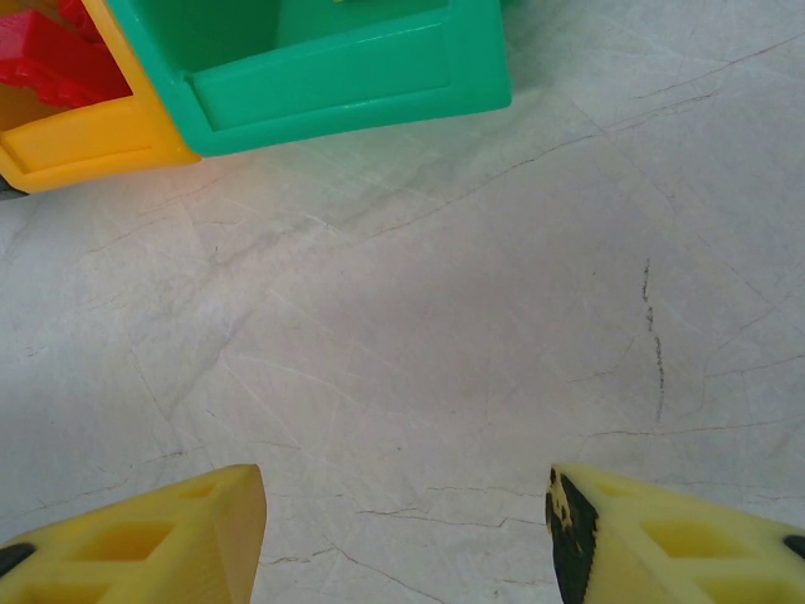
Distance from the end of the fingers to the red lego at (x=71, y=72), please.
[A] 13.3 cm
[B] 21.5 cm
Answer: [B]
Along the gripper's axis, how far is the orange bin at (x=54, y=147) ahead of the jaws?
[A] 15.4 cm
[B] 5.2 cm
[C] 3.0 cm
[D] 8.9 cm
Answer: [A]
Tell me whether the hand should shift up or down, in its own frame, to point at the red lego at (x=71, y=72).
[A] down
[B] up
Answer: [B]
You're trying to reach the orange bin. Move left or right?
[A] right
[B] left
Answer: [B]
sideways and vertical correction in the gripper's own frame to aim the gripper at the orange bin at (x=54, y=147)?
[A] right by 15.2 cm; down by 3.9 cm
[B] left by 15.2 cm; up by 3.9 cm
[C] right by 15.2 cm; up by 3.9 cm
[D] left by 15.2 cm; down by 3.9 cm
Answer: [B]
